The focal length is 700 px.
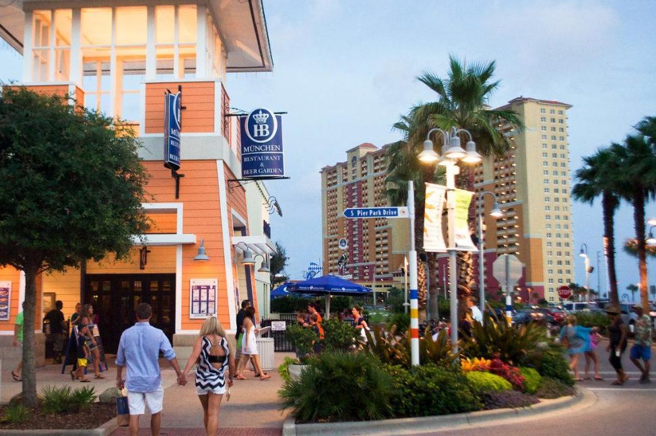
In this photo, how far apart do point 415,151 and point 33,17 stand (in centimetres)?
1412

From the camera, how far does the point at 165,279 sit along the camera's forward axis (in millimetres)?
21286

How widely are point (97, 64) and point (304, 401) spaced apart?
16.1 m

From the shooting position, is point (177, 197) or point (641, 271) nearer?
point (177, 197)

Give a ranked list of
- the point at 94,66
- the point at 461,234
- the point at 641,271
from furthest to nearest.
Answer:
the point at 641,271
the point at 94,66
the point at 461,234

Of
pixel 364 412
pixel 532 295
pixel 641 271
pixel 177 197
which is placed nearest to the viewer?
pixel 364 412

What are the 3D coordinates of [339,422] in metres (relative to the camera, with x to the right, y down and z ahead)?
(0.17, 2.96, 10.13)

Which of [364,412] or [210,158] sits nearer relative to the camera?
[364,412]

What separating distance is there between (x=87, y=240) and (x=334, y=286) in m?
13.5

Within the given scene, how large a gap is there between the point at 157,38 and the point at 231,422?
13.9m

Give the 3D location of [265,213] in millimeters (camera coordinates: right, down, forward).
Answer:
(-4236, -318, 46748)

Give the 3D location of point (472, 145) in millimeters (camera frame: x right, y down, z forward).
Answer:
(2600, -1302, 12769)

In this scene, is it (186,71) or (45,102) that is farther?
(186,71)

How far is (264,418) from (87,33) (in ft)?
50.3

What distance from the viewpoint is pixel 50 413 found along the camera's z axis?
10400mm

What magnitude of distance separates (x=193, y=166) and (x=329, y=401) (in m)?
10.6

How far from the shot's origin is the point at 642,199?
118ft

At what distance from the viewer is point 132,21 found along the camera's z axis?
68.5ft

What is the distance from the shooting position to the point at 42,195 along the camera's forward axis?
10290 millimetres

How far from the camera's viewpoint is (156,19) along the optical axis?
20241 millimetres

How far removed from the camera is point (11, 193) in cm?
1016

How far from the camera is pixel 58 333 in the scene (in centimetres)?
1831

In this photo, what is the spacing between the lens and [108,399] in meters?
11.3
